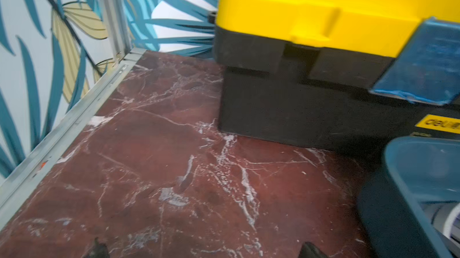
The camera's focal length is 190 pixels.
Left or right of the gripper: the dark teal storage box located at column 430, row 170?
right

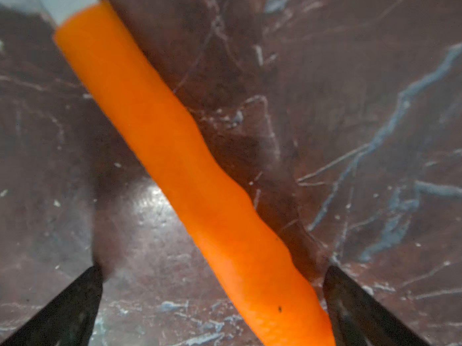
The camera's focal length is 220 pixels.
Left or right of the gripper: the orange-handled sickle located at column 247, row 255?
right

